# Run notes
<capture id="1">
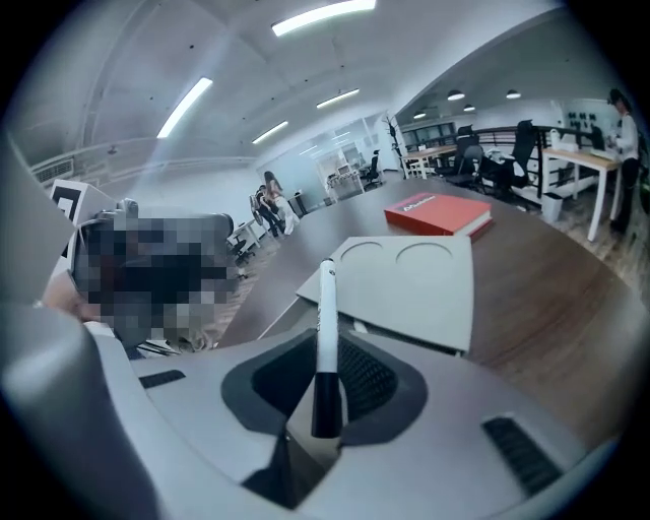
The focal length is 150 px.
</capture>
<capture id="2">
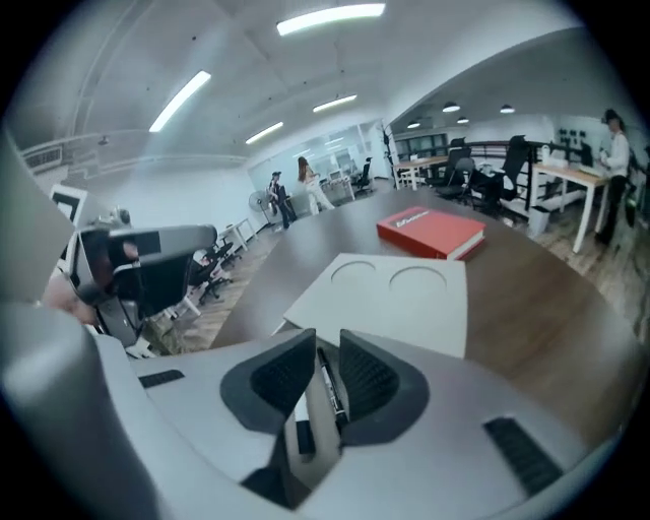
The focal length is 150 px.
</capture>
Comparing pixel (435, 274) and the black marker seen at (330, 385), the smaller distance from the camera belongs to the black marker seen at (330, 385).
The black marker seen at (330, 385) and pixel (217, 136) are 19.2 feet apart.
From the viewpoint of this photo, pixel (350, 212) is 2.5 feet away.
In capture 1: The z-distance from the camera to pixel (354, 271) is 0.8 feet.
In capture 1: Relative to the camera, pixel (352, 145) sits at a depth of 14.3 feet.
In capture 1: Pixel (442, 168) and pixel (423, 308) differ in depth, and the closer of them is pixel (423, 308).
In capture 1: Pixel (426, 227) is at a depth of 1.0 feet.
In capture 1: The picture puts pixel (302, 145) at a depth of 14.7 feet.
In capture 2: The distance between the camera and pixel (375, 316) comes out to 0.6 feet.
